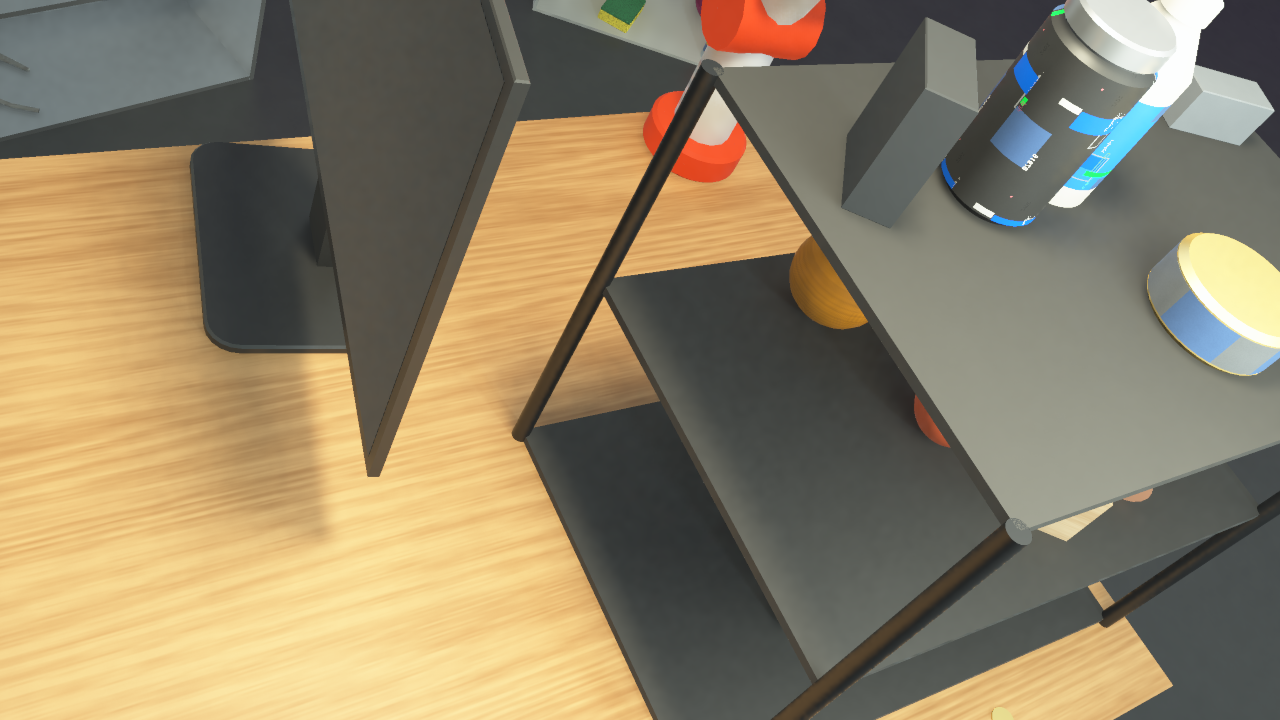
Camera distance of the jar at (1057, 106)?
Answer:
Around 62 centimeters
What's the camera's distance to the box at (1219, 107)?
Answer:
Around 83 centimeters
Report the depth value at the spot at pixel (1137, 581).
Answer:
Around 210 centimeters
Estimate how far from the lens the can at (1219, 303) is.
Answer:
Around 66 centimeters
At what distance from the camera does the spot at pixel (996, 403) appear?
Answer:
Around 59 centimeters
